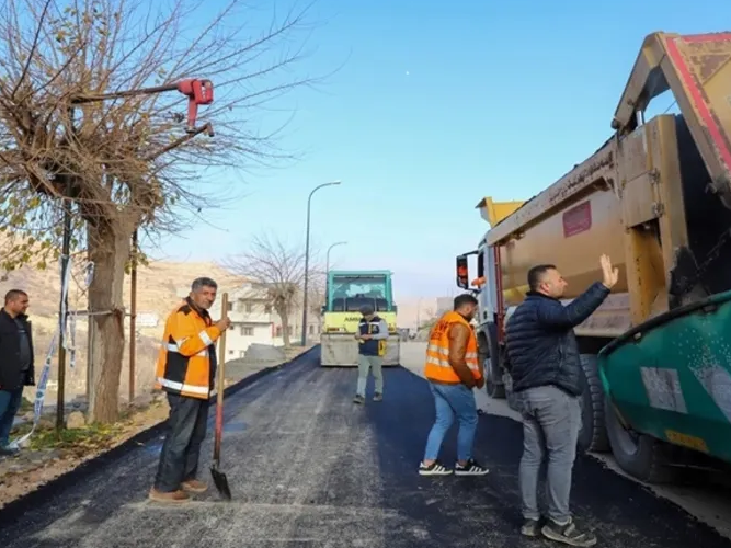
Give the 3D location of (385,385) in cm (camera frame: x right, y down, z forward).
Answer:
(40, 227, 1397)

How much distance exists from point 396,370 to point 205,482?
12740 mm

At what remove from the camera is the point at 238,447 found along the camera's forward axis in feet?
22.9

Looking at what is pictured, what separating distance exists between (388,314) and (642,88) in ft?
47.4

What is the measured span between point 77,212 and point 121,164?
2.47 feet

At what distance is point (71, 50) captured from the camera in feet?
21.2

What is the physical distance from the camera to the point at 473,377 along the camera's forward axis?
5915 mm

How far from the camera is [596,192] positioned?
6.19 metres

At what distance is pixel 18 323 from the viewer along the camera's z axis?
6.43m

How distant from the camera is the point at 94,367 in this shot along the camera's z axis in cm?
788

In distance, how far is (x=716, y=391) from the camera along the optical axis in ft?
11.2

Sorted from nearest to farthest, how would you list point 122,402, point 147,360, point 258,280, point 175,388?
point 175,388 < point 122,402 < point 147,360 < point 258,280

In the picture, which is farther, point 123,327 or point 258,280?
point 258,280

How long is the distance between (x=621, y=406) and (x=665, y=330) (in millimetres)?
1176

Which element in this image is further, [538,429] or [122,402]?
[122,402]

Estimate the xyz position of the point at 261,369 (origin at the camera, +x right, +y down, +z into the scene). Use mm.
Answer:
(-2632, 2423, 17213)

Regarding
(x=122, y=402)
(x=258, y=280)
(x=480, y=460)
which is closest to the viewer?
(x=480, y=460)

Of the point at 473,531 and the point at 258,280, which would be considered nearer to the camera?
the point at 473,531

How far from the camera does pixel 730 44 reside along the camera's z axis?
4691 millimetres

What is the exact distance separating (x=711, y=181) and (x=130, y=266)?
24.0 feet

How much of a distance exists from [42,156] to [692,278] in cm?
576

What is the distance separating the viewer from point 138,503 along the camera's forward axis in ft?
15.9

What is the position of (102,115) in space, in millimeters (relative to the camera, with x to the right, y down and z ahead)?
(-2680, -1611, 6938)
